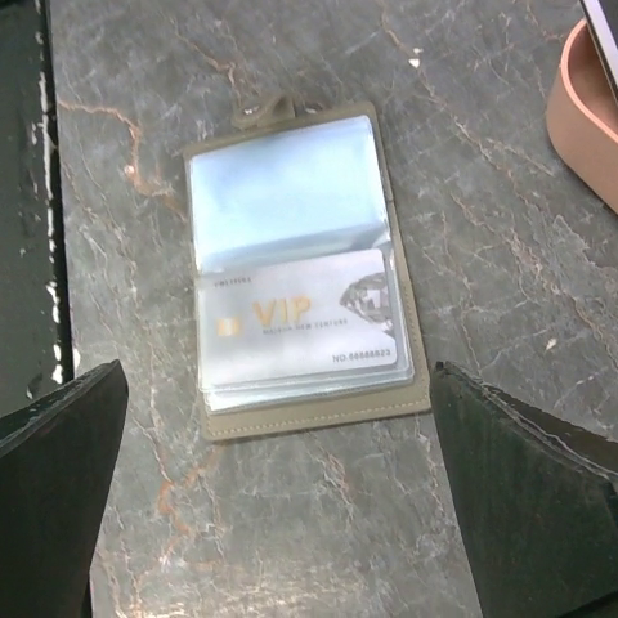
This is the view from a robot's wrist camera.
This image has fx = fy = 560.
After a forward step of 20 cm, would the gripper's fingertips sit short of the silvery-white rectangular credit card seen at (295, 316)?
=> no
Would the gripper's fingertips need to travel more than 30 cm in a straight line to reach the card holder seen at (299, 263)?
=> no
